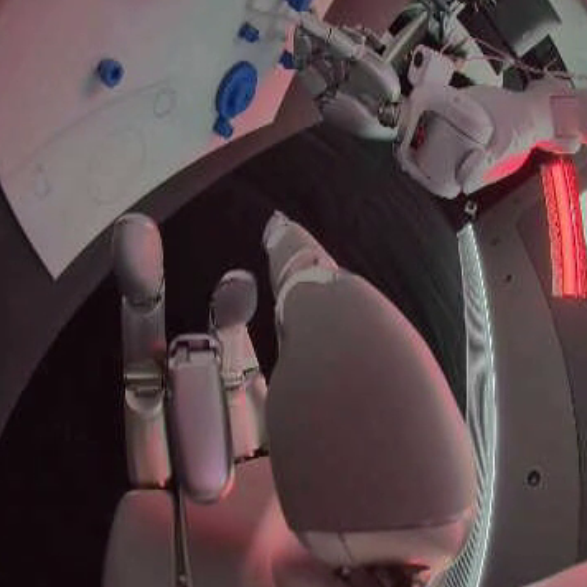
Prompt: Between the surface at (253, 88) and the surface at (378, 228), which is nearer the lens?
Response: surface at (253, 88)

Prompt: which is nearer, the surface at (284, 78) or the surface at (409, 243)
Response: surface at (284, 78)

Prompt: Straight-line distance, the surface at (409, 243) to the surface at (230, 129) in centimetres?
Response: 159.1

Prompt: Relative to the camera, is the surface at (386, 193) nearer than the surface at (230, 129)? Reply YES or NO.
Response: NO.

Prompt: Estimate depth: the surface at (114, 140). Measure in centimetres.
Response: 13.1

